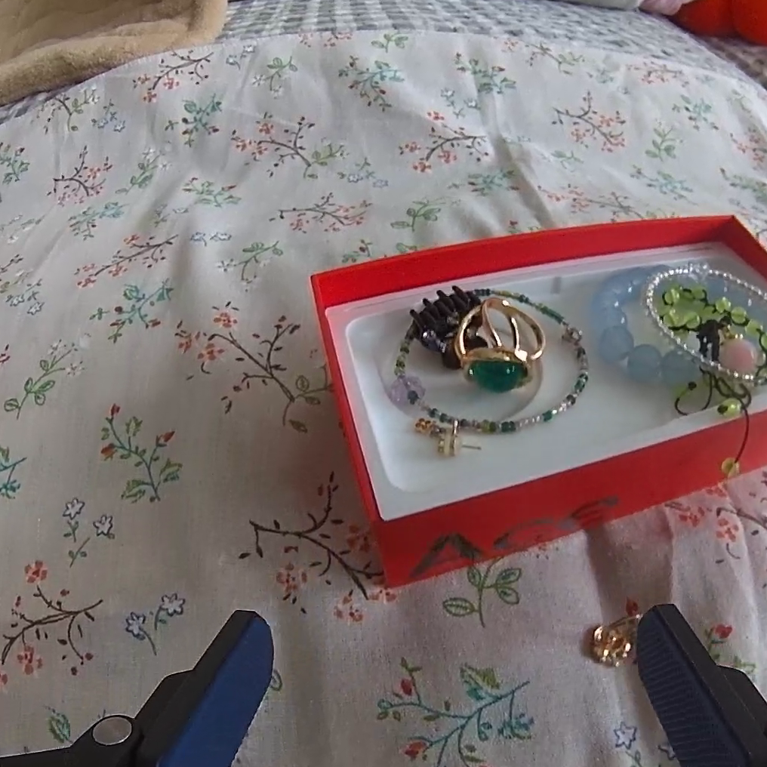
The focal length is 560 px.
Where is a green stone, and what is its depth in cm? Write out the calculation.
Pixel: (496, 377)
Edges: (466, 375), (527, 377)
Size in pixels = √((527 − 466)² + (377 − 375)²) = 61 px
Real size ≈ 1.8 cm
Distance = focal length × real size ÷ size in pixels = 560 × 1.8 ÷ 61 = 16.5 cm
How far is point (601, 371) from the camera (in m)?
0.17
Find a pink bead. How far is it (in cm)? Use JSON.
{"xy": [740, 356], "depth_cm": 15.5}
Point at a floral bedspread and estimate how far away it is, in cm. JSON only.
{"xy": [98, 445], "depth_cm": 19.2}
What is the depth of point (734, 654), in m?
0.17
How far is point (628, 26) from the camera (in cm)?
47.5
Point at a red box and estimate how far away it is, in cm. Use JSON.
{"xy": [433, 540], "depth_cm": 15.3}
